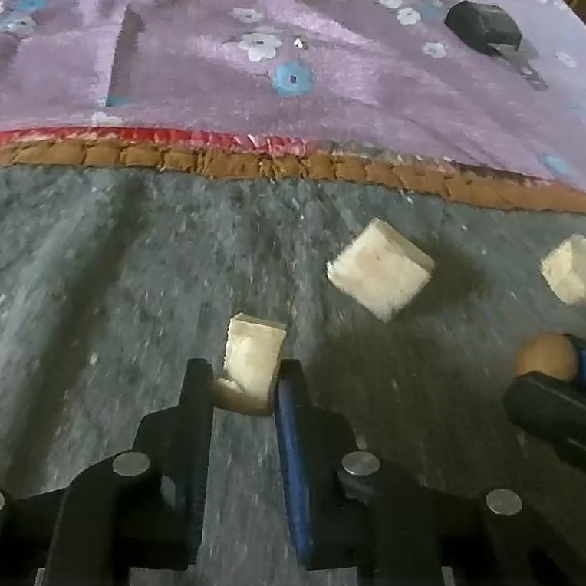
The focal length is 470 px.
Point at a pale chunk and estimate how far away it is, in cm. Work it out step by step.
Pixel: (380, 269)
Opposite edges: (349, 245), (413, 296)
Apparent span = √((413 - 349)² + (296 - 245)²) = 82 px
Physical span ≈ 2.6 cm
Distance from the camera = focal length × physical span / apparent span = 470 × 2.6 / 82 = 14.9 cm
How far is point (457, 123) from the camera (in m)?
0.219
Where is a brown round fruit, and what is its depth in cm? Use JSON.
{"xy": [551, 356], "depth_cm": 11.6}
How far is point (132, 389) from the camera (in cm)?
13.6
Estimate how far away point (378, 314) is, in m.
0.153
